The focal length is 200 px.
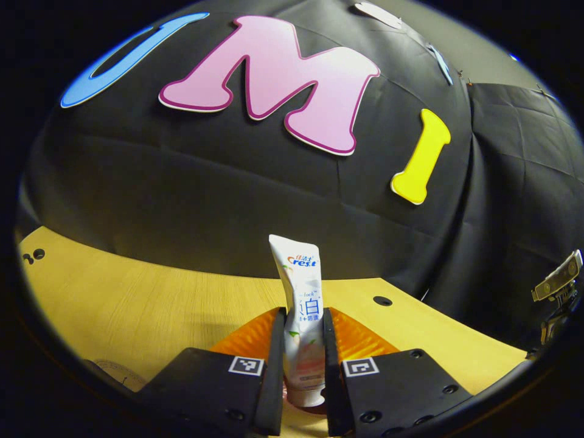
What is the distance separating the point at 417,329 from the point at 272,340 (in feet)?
1.34

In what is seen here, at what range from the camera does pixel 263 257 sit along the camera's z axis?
0.37m

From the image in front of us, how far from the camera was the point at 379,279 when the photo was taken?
1.683 ft

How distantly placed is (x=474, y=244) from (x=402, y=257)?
0.41 m

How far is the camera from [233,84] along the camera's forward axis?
0.23 m

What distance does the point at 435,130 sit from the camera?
1.316 feet

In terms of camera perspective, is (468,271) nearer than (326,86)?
No

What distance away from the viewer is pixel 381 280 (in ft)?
1.68

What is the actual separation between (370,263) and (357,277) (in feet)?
0.17

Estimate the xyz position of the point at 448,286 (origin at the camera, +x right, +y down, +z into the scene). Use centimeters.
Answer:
(63.1, 30.9, 55.6)

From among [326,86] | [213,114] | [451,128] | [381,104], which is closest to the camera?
[213,114]

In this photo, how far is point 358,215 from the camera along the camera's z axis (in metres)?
0.40

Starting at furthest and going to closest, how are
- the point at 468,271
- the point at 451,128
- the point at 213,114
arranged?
the point at 468,271
the point at 451,128
the point at 213,114

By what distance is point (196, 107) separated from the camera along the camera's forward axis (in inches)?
8.71

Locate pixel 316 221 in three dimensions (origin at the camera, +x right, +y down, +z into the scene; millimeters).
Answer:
(47, 5, 371)

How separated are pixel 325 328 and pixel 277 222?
262 millimetres

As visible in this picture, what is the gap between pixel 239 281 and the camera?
14.39 inches

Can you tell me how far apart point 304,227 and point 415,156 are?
1.155 feet

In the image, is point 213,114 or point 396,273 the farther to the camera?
point 396,273

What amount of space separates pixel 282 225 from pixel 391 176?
0.905 ft

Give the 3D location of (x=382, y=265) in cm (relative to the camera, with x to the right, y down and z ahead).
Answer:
(25.4, 14.9, 49.4)

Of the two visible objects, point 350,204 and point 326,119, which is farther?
point 350,204

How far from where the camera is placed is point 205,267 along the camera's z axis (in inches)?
13.53
